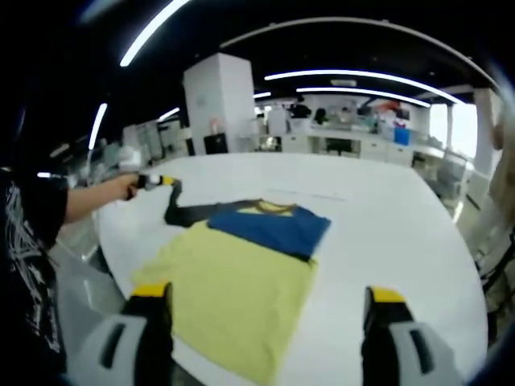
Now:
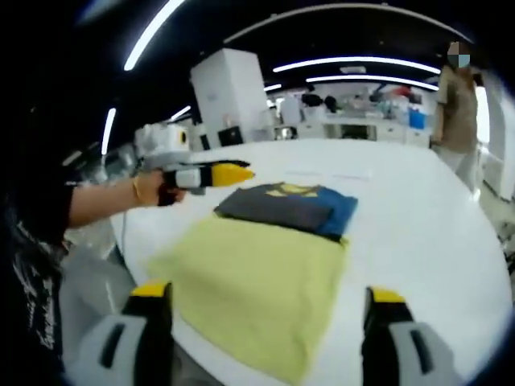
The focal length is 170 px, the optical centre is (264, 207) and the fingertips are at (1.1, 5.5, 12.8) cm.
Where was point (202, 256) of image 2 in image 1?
[184, 267]
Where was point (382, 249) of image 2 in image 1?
[349, 270]
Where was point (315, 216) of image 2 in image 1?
[288, 236]
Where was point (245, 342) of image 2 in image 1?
[219, 346]
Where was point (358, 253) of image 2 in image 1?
[326, 273]
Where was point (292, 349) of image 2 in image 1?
[261, 355]
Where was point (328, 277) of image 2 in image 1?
[296, 295]
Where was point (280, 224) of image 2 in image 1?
[256, 242]
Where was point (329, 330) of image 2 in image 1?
[294, 341]
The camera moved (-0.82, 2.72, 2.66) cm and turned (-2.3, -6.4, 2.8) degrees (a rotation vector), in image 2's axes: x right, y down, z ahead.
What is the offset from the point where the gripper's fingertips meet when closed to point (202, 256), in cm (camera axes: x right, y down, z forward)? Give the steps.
Match in image 1: (184, 267)
Lens distortion: too large to triangulate
Depth ≈ 31.5 cm
Right of the camera ≈ -12.5 cm
Down from the camera ≈ 10.0 cm
Offset = (right, down, depth) - fingertips = (-12.5, 10.0, 31.5) - (1.1, 5.5, 12.8) = (-13.6, 4.5, 18.7) cm
Between the fingers? no
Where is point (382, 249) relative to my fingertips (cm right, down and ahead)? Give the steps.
Match in image 1: (349, 270)
Lens distortion: too large to triangulate
Depth ≈ 23.3 cm
Right of the camera ≈ 20.2 cm
Down from the camera ≈ 7.3 cm
Offset = (right, down, depth) - fingertips = (20.2, 7.3, 23.3) - (1.1, 5.5, 12.8) = (19.1, 1.8, 10.5) cm
Between the fingers? no
